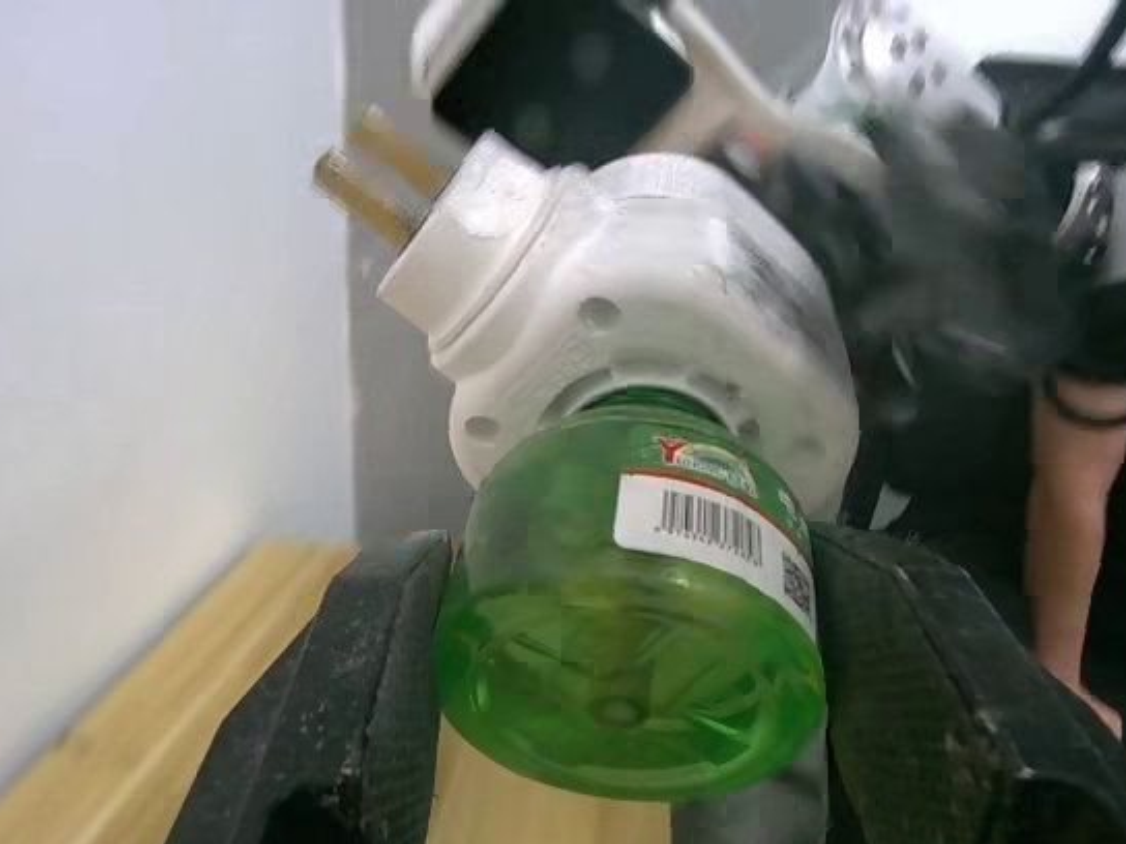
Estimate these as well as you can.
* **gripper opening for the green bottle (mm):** 38
